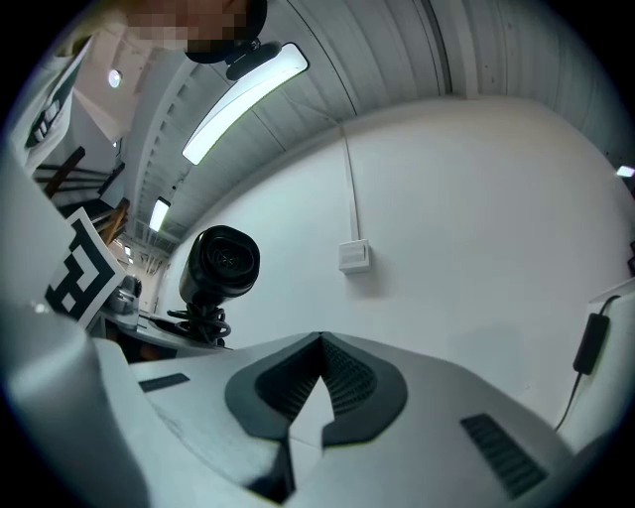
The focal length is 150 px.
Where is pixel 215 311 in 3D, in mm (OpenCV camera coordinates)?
(-112, 62, 138)

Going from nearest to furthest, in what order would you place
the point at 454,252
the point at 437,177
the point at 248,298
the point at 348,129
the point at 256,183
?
the point at 454,252, the point at 437,177, the point at 248,298, the point at 348,129, the point at 256,183

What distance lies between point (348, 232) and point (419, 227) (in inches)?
8.69

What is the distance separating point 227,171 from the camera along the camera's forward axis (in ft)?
4.672

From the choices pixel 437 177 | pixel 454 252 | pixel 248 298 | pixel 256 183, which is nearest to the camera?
pixel 454 252

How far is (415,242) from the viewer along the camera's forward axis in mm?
373

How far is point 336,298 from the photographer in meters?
0.425

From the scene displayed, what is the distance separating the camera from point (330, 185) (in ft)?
2.152

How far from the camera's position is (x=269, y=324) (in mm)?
505

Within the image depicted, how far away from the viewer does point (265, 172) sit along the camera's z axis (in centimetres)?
122.4

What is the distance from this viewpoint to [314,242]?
0.560 m

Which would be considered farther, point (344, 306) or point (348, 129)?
point (348, 129)

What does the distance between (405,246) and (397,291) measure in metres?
0.127

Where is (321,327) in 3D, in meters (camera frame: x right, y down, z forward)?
(0.007, 0.213, 0.407)

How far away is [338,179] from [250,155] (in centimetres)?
119.6

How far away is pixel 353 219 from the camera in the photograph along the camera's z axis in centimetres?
50.6

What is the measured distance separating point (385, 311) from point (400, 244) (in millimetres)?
187

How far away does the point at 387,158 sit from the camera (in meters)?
0.553

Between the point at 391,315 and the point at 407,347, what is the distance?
0.285 feet

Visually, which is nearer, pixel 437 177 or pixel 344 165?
pixel 437 177

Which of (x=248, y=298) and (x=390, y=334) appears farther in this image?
(x=248, y=298)

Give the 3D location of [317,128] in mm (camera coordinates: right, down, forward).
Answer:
(-21, -1077, 1062)

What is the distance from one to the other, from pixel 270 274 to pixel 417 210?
589 mm
